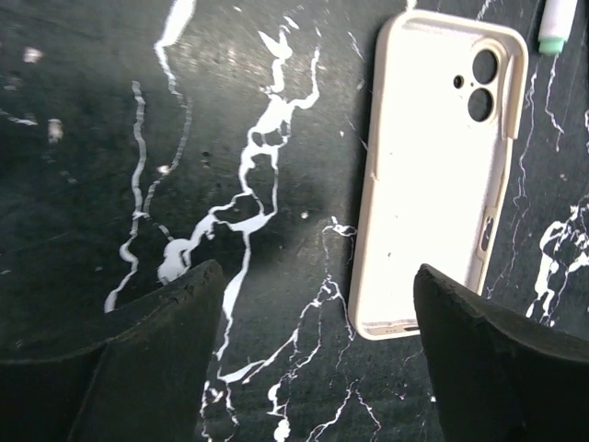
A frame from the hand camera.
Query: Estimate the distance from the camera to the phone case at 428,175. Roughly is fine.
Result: 19 cm
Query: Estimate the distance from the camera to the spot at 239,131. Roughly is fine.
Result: 16 cm
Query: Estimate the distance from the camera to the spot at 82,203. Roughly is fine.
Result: 15 cm
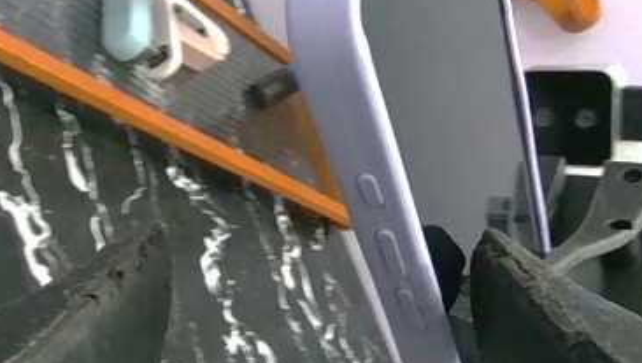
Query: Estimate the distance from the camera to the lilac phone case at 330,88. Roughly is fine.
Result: 12 cm
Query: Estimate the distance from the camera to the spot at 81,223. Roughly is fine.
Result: 44 cm
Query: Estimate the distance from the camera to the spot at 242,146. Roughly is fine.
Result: 63 cm
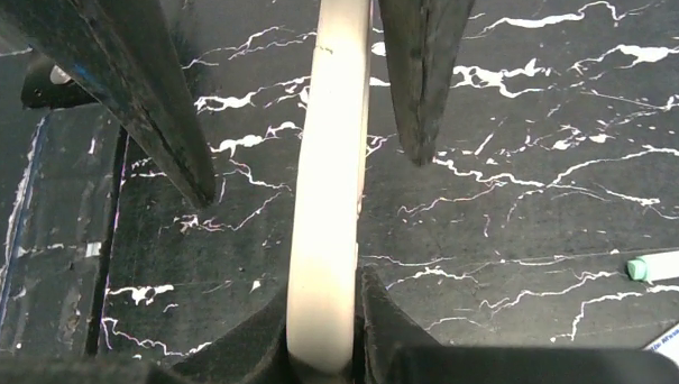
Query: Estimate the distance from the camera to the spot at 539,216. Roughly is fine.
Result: 27 cm
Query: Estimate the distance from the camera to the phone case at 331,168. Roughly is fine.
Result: 9 cm
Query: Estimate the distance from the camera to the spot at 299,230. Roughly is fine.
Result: 9 cm
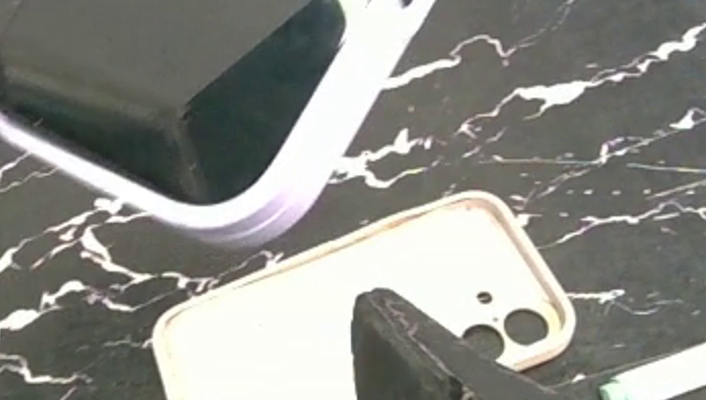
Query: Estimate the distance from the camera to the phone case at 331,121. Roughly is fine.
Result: 12 cm
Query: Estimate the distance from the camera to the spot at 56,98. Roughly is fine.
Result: 14 cm
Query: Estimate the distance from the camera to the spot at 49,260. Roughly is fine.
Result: 39 cm
